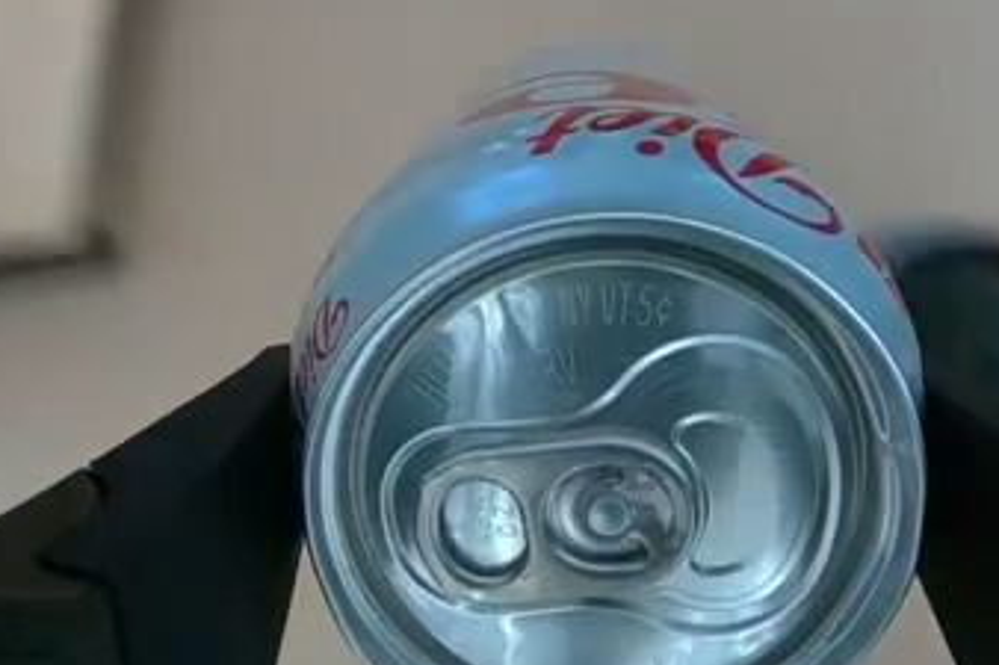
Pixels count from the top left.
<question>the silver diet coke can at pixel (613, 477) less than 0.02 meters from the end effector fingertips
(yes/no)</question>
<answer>no</answer>
